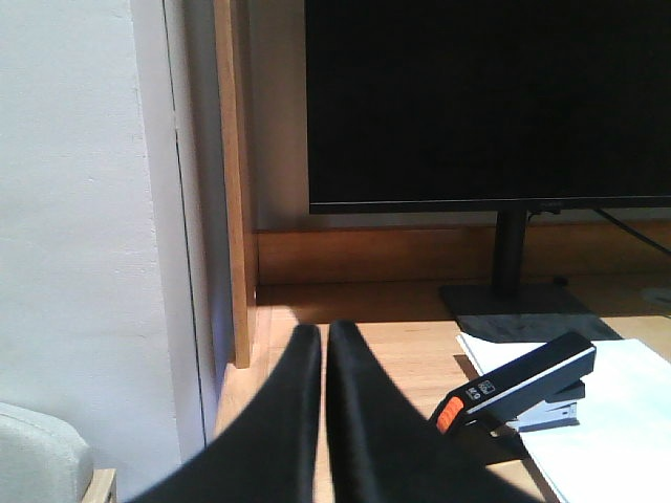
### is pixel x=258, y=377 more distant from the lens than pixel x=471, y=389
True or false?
True.

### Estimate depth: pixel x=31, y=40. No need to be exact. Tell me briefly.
The depth is 434 mm.

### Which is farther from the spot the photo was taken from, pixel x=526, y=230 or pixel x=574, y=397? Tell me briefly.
Pixel x=526, y=230 sits farther back.

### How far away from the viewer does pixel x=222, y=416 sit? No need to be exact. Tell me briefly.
458 mm from the camera.

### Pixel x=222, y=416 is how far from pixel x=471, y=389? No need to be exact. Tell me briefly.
Close to 213 mm.

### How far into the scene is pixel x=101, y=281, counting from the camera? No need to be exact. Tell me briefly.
501 mm from the camera.

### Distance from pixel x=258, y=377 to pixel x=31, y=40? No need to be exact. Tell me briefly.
approx 364 mm

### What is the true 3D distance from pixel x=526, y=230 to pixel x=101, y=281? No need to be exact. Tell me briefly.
It's about 565 mm.

